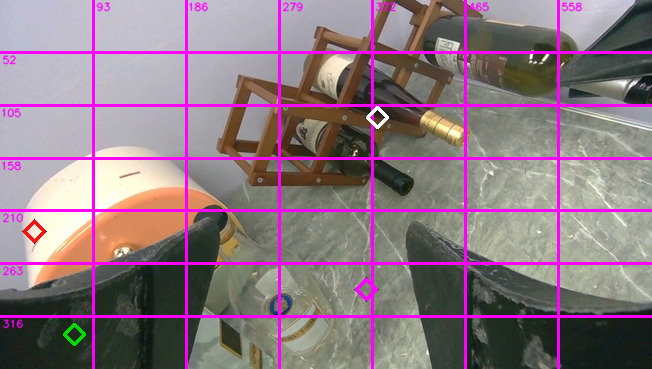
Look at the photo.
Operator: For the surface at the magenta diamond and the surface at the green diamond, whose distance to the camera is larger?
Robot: The surface at the magenta diamond
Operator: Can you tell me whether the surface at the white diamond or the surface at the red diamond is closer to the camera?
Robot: The surface at the red diamond
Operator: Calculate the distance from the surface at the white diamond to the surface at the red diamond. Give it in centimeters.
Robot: 46.8 centimeters
